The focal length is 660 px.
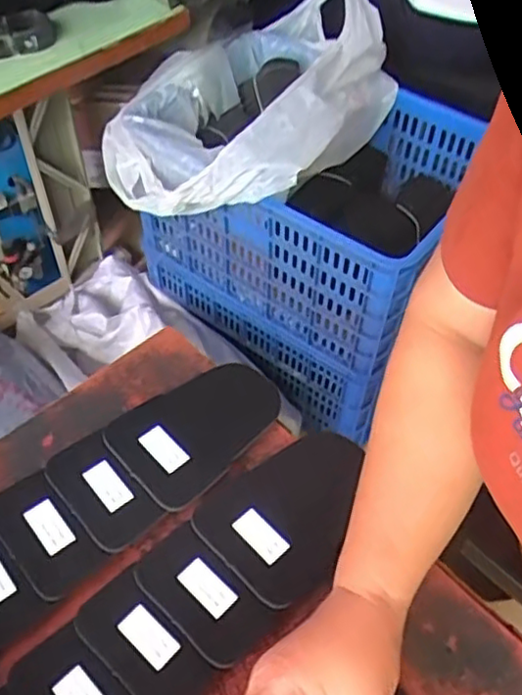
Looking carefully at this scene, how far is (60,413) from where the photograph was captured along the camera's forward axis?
537 millimetres

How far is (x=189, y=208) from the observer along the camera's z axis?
1.073m

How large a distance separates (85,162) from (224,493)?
1223mm

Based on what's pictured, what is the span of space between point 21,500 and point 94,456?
0.201 ft

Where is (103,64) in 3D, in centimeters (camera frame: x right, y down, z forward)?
(-24.0, -43.2, 100.9)

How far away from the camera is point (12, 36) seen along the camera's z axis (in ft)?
3.130

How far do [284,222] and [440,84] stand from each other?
453 mm

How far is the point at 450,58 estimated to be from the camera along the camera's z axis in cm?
123.3

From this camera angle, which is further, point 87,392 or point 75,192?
point 75,192

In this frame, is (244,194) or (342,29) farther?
(342,29)

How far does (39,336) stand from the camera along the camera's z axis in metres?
1.416

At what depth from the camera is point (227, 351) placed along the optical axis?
1.298 meters

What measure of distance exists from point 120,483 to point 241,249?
74.4cm

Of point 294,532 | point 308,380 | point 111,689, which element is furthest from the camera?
point 308,380

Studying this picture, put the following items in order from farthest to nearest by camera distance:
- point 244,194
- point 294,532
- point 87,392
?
point 244,194 → point 87,392 → point 294,532

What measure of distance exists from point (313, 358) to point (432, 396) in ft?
2.739

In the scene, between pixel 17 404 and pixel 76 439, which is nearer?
pixel 76 439

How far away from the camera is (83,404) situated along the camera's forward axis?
1.791 feet

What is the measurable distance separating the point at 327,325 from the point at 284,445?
0.645 meters

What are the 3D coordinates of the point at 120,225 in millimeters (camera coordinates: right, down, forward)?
(-376, -327, 1776)

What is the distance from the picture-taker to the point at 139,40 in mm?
1043

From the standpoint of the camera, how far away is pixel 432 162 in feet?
4.089

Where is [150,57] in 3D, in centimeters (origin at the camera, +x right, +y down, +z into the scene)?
(-18.2, -47.6, 108.8)
